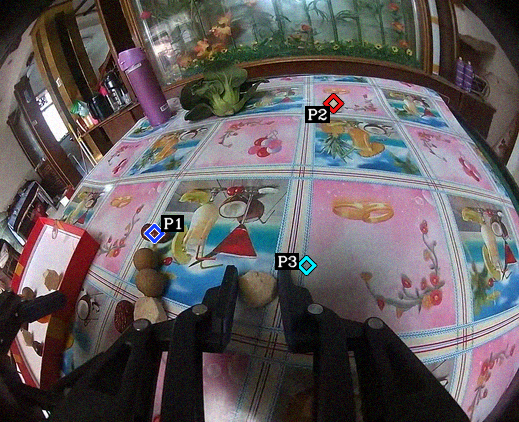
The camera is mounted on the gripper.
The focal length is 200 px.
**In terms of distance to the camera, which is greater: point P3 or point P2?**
point P2

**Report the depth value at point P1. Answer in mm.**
161

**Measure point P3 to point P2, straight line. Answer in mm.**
253

